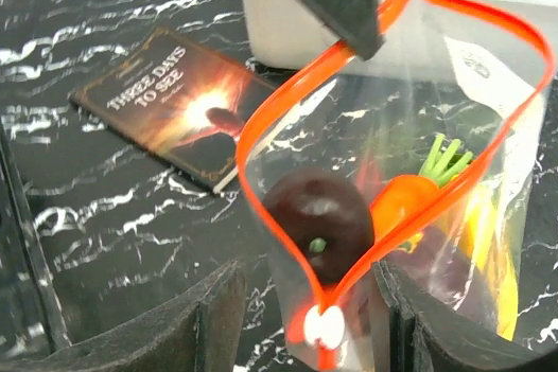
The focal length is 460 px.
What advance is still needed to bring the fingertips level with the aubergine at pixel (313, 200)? 7.4 centimeters
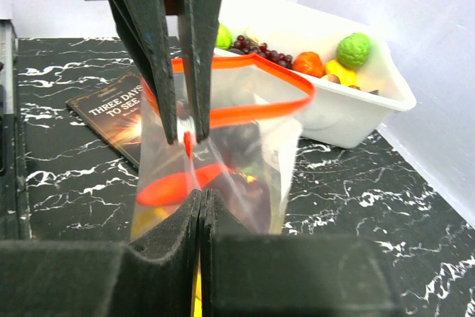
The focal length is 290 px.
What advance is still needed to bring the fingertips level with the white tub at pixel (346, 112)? 30.4 centimeters
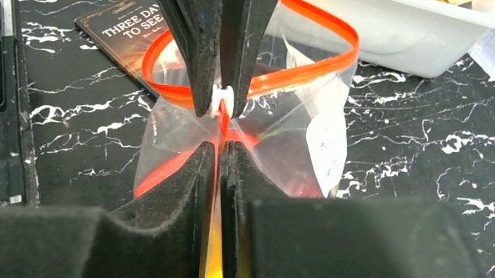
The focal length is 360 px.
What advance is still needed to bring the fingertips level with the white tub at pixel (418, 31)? 30.9 centimeters
